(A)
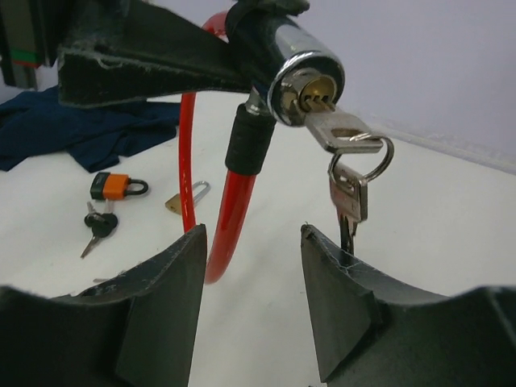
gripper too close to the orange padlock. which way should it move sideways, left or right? right
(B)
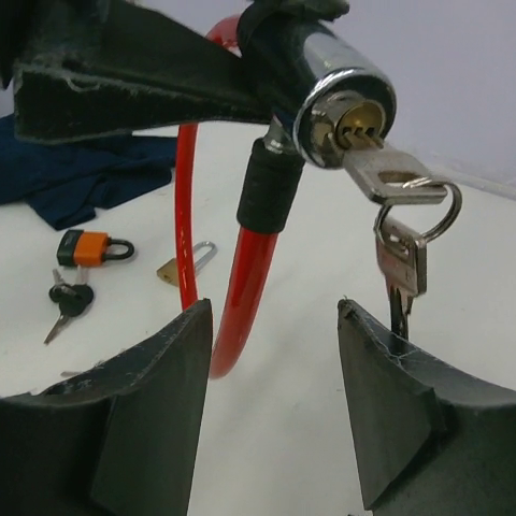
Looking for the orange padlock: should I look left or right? left
